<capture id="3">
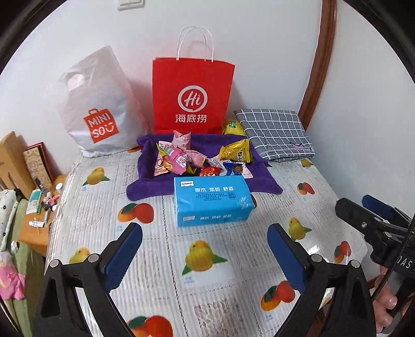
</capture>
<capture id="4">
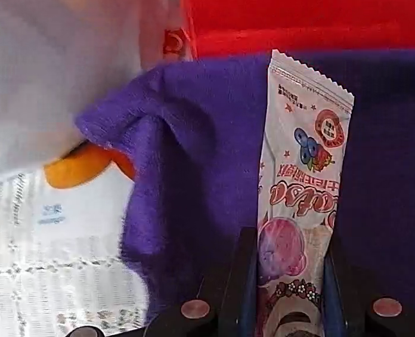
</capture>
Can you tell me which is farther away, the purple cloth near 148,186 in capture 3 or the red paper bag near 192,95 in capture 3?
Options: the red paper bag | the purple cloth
the red paper bag
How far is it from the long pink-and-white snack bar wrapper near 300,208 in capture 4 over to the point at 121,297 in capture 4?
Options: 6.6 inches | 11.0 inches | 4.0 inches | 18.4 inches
4.0 inches
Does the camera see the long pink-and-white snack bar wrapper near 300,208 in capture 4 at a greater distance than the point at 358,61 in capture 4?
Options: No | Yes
No
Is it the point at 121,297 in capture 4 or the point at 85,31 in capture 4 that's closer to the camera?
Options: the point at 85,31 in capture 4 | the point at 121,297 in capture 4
the point at 85,31 in capture 4
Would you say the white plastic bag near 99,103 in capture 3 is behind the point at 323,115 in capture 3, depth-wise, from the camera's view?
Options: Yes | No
No
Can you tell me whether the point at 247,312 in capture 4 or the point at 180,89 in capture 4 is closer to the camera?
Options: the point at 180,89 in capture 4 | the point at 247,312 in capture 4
the point at 247,312 in capture 4
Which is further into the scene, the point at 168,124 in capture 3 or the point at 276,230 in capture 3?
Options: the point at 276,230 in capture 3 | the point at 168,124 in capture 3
the point at 168,124 in capture 3
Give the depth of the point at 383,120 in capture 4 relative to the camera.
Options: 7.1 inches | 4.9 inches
7.1 inches
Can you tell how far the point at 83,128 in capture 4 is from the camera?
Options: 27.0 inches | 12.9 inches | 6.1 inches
6.1 inches
